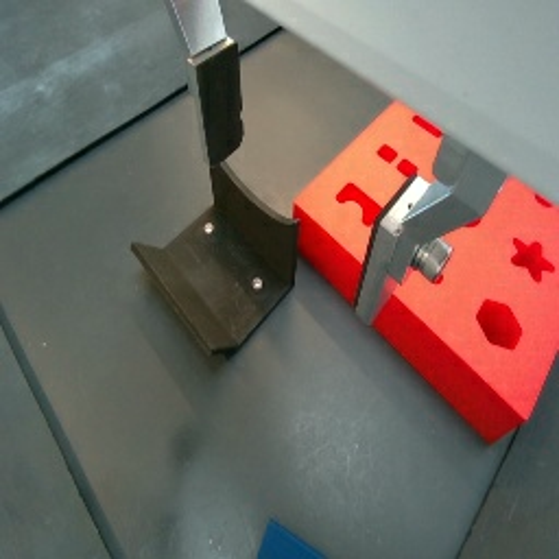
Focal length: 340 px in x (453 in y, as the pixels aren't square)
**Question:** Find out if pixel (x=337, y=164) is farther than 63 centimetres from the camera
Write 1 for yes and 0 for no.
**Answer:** 0

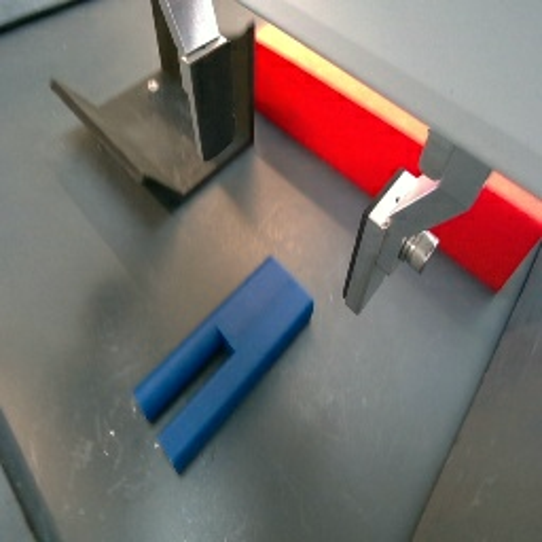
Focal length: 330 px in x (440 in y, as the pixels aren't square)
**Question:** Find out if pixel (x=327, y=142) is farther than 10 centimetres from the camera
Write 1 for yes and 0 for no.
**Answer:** 1

